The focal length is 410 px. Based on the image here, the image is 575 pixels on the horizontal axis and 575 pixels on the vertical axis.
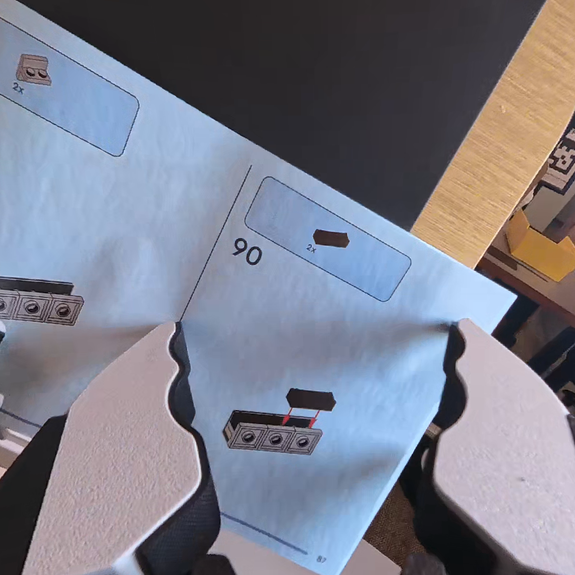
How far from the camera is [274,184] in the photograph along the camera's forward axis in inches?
5.23

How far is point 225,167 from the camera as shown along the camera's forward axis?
0.13 m

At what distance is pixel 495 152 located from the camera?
12.9 cm

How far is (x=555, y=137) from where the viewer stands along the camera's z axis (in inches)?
5.01

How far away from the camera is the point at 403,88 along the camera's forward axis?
0.13 metres

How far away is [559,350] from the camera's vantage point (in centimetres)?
143.2

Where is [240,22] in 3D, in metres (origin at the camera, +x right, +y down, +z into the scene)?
(-0.012, -0.072, 0.129)

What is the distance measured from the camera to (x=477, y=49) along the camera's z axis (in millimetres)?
124

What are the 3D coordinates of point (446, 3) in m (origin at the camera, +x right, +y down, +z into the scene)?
(0.045, -0.077, 0.123)

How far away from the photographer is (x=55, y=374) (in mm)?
143

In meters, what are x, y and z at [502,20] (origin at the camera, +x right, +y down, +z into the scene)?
(0.062, -0.073, 0.122)

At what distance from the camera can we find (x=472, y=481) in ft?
0.21
